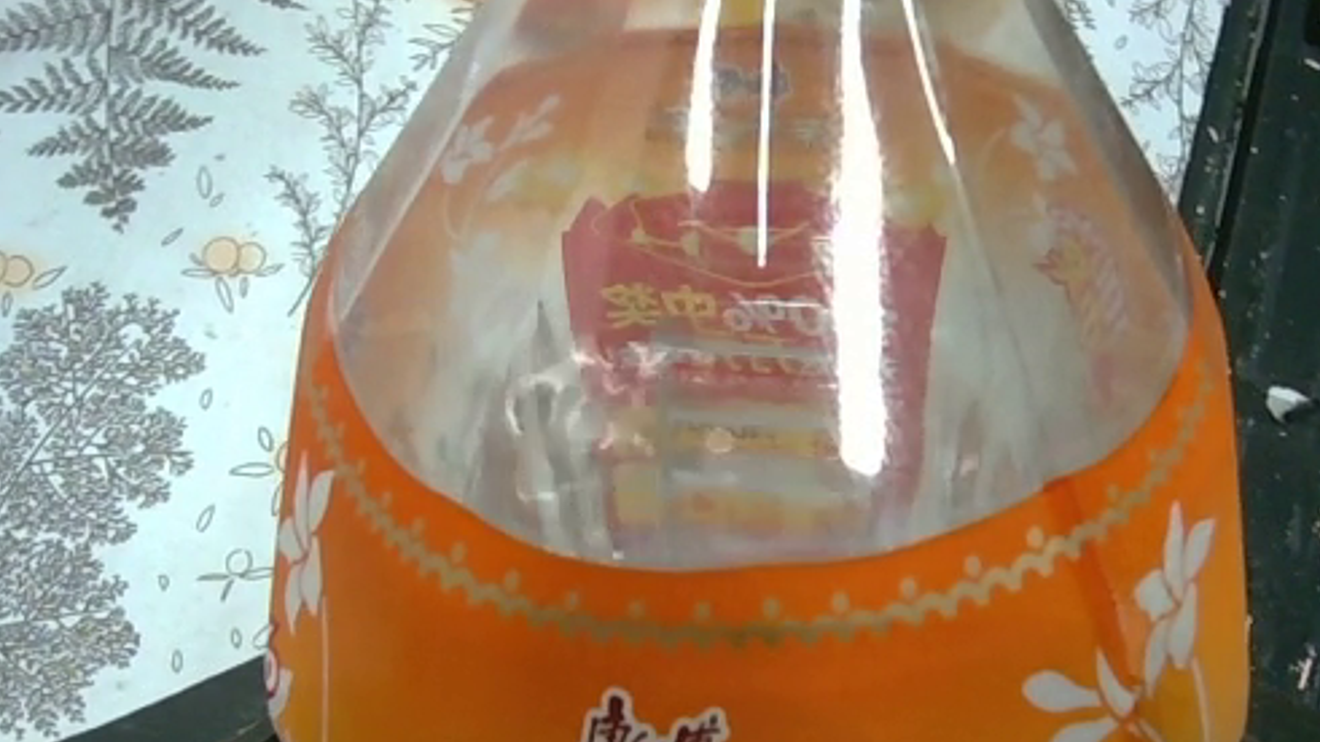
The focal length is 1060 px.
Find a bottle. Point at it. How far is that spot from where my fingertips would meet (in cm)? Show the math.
Where the fingertips would meet: at (754, 586), depth ≈ 14.9 cm
Bottle: at (759, 651), depth ≈ 5.9 cm
Ahead = object depth − fingertip depth = 5.9 − 14.9 = -9.0 cm
Right of the fingertips ≈ 0.1 cm
Down from the fingertips ≈ -0.7 cm
Total distance = √(ahead² + right² + down²) = √((-9.0)² + 0.1² + (-0.7)²) = 9.0 cm
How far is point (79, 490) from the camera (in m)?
0.279
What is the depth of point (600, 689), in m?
0.061
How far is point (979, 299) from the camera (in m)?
0.070
